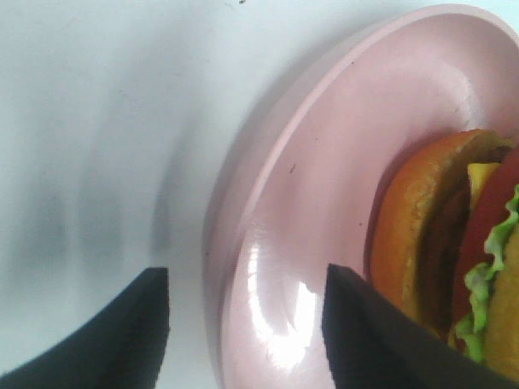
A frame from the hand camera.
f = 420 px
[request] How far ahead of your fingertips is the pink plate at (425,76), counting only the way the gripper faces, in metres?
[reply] 0.098 m
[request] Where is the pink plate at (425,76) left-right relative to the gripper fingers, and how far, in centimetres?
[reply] 8.4 cm right
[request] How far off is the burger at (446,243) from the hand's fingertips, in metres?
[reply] 0.088 m
